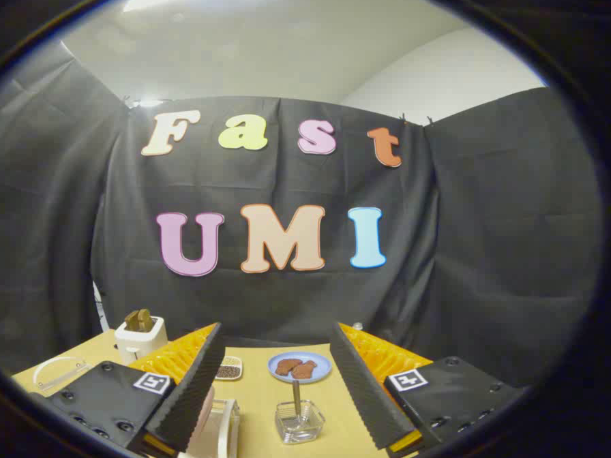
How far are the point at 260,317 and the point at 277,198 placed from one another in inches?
23.07

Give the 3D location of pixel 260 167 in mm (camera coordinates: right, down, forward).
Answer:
(-192, -316, 943)

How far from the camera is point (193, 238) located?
2.757 feet

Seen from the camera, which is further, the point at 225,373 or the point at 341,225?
the point at 341,225

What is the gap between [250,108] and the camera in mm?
977

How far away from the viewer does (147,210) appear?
0.806m

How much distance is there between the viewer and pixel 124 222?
0.765 metres

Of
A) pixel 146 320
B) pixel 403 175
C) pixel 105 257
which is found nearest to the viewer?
pixel 146 320

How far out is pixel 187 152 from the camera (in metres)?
0.880

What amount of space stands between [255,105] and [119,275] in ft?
3.852

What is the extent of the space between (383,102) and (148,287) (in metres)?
2.193

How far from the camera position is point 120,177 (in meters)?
0.779

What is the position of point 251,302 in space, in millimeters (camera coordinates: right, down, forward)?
(-216, 346, 854)

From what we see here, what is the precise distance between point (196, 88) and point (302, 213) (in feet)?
6.645

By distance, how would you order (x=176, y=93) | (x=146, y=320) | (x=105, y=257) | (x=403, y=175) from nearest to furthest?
1. (x=146, y=320)
2. (x=105, y=257)
3. (x=403, y=175)
4. (x=176, y=93)

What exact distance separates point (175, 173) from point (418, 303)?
135.8 cm

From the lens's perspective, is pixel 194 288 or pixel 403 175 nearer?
pixel 194 288

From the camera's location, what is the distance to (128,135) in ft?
2.652

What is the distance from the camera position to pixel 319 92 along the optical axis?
210.9cm

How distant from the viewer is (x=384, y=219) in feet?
3.364

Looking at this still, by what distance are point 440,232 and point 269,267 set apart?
2.807 feet

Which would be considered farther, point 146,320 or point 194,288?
point 194,288

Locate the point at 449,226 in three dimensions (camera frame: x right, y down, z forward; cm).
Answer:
(71.0, -2.3, 93.8)
